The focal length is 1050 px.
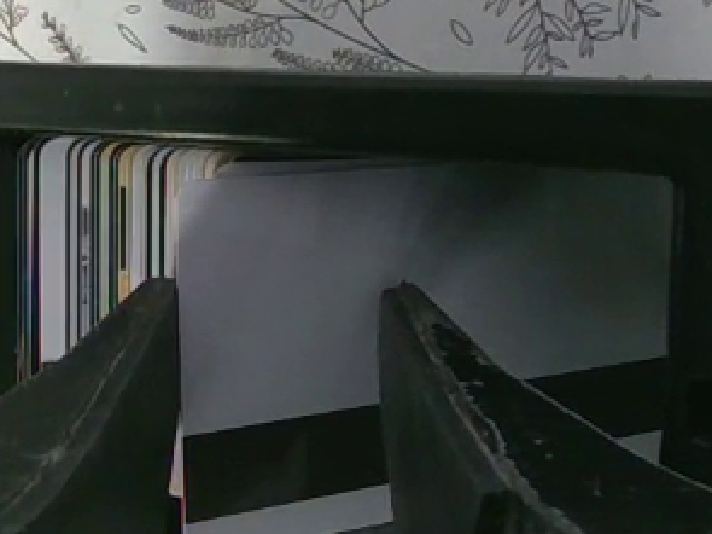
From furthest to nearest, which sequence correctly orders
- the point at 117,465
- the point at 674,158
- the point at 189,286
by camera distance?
1. the point at 189,286
2. the point at 674,158
3. the point at 117,465

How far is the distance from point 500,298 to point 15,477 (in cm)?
9.3

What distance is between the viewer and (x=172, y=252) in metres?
0.152

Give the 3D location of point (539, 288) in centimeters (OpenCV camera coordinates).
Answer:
(2.7, 0.3, 15.7)

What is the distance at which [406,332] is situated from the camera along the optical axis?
0.392 feet

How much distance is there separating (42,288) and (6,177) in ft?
0.060

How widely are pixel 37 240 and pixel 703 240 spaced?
9.7 centimetres

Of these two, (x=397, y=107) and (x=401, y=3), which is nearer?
(x=397, y=107)

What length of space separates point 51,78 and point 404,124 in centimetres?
5.2

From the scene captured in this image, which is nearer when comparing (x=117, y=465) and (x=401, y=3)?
(x=117, y=465)

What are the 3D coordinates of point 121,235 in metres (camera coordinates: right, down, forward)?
(-0.035, -0.005, 0.155)

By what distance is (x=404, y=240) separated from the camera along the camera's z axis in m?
0.151

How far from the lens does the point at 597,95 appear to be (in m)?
0.117

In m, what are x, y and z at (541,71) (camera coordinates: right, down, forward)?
(0.034, -0.036, 0.194)

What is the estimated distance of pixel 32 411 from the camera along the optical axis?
0.093 m

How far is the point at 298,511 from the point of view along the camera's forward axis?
153 millimetres

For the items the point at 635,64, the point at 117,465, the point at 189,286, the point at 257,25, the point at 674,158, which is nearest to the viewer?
the point at 117,465

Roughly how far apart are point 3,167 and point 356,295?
5.7 cm

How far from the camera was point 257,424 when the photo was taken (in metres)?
0.149

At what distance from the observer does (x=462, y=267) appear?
0.155 meters

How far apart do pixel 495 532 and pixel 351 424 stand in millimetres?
84

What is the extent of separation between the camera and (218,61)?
218 mm

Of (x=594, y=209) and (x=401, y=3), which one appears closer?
(x=594, y=209)
